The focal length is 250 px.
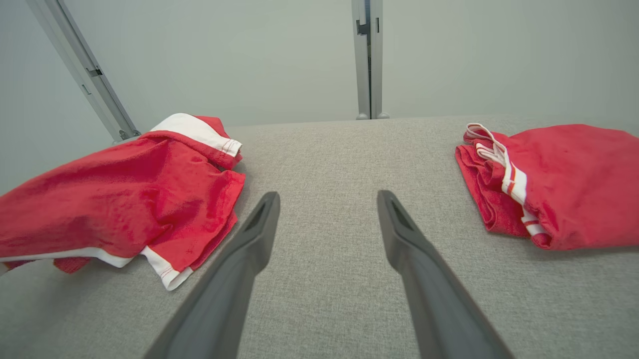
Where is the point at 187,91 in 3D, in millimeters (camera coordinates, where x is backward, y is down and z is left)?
(-898, -317, 481)

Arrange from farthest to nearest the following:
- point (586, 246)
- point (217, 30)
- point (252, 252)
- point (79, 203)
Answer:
point (217, 30) > point (79, 203) > point (586, 246) > point (252, 252)

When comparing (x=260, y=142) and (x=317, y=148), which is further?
(x=260, y=142)

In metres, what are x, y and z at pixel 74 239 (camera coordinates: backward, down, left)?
(-0.217, 0.056, 0.224)

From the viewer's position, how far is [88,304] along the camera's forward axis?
223 mm

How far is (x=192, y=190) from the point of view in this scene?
26.5 cm

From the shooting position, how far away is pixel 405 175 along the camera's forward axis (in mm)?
289

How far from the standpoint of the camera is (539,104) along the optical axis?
677 mm

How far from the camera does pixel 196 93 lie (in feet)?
2.929

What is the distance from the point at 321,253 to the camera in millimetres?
222

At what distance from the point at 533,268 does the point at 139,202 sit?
0.357m

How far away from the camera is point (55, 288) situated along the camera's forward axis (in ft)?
0.799

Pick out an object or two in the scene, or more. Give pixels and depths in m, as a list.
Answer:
- garment (125, 199): 0.243 m

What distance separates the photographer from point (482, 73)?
2.181 ft

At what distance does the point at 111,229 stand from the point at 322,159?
245 millimetres

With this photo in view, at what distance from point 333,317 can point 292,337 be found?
0.106ft

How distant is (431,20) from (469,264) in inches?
26.10

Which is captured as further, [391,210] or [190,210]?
[190,210]
